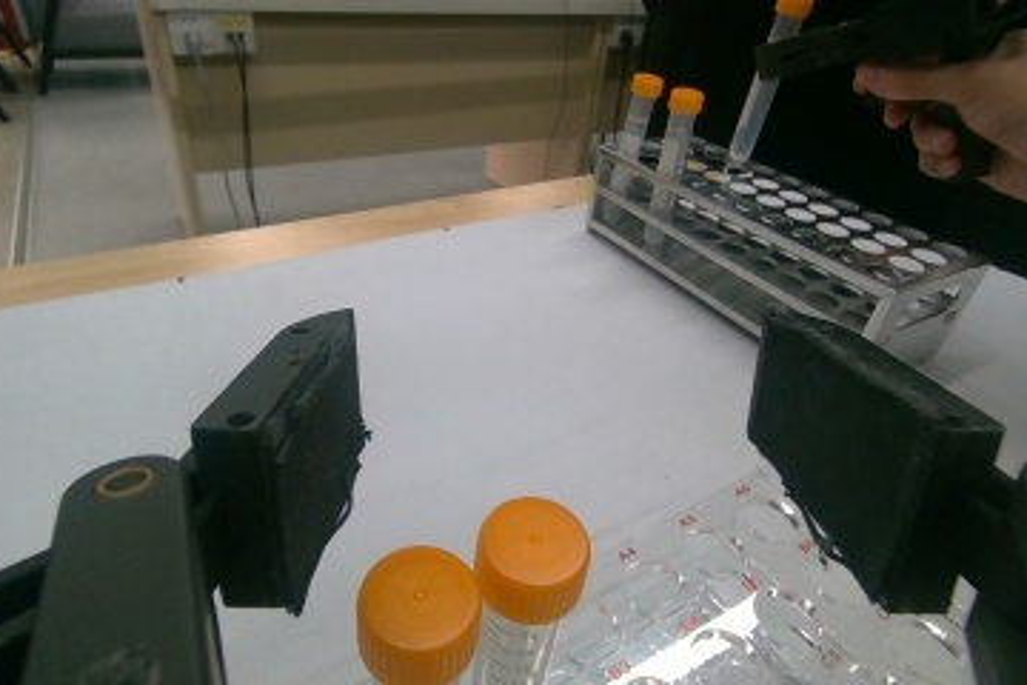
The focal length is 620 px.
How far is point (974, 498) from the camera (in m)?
0.068
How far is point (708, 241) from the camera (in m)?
0.410
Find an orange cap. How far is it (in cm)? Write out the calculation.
Pixel: (420, 595)
Endpoints: (358, 615), (477, 615)
Span in pixels = 477 - 358 = 119 px
Physical span ≈ 1.9 cm
Depth = focal length · physical span / span in pixels = 620 · 1.9 / 119 = 9.9 cm
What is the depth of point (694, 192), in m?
0.412
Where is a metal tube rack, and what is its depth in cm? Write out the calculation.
Pixel: (763, 244)
Endpoints: (596, 182), (950, 327)
Span in pixels = √((950 - 596)² + (327 - 182)²) = 383 px
Physical span ≈ 25.4 cm
Depth = focal length · physical span / span in pixels = 620 · 25.4 / 383 = 41.1 cm
